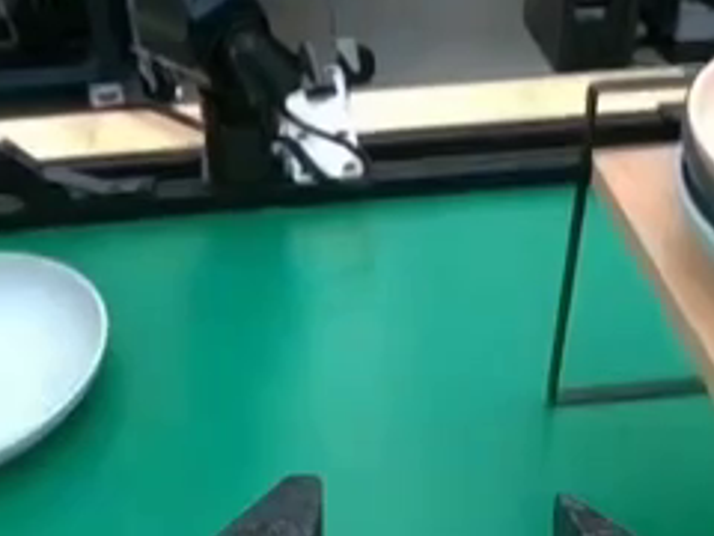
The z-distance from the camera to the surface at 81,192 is 66 centimetres.
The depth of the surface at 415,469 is 47 centimetres.
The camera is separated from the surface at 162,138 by 74 centimetres.
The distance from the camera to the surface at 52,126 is 78 centimetres.
